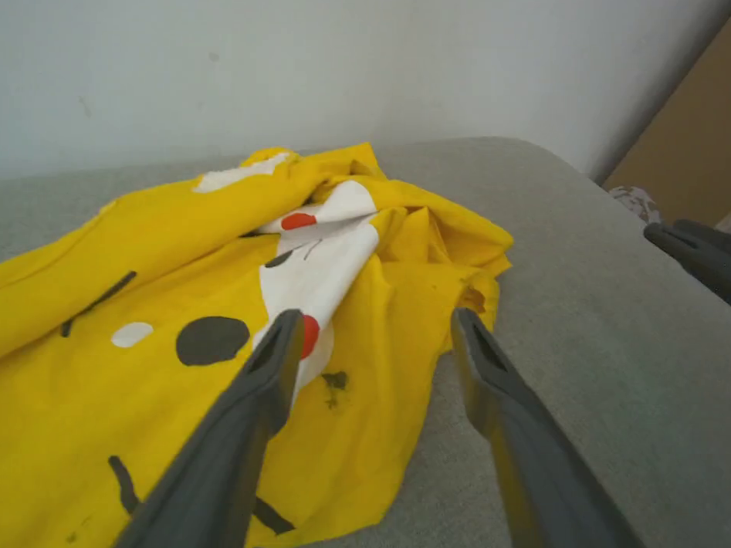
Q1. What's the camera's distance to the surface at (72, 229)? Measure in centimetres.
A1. 24.0 cm

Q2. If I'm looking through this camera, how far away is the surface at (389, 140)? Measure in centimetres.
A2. 58.7 cm

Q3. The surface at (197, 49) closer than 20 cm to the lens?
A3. no

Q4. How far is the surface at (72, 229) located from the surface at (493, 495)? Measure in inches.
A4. 11.1 in

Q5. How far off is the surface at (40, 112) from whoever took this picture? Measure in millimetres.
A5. 365 mm

